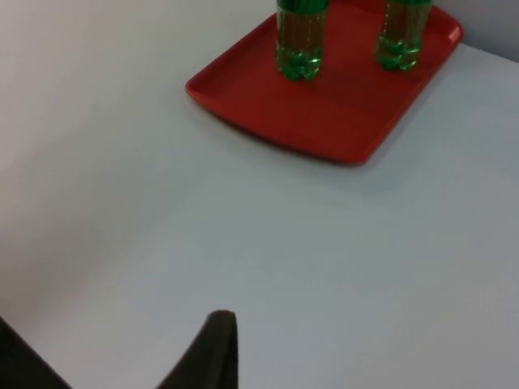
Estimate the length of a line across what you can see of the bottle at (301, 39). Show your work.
Real size ≈ 5.7 cm
Edges: (277, 39), (322, 40)
Size in pixels = √((322 − 277)² + (40 − 39)²) = 45 px
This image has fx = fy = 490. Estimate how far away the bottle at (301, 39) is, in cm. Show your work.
Depth = focal length × real size / size in pixels = 490 × 5.7 / 45 = 62.1 cm
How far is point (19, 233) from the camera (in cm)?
49.2
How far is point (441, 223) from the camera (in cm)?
49.9
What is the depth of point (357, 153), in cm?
56.3
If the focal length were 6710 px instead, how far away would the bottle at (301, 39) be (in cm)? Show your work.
Depth = focal length × real size / size in pixels = 6710 × 5.7 / 45 = 849.9 cm
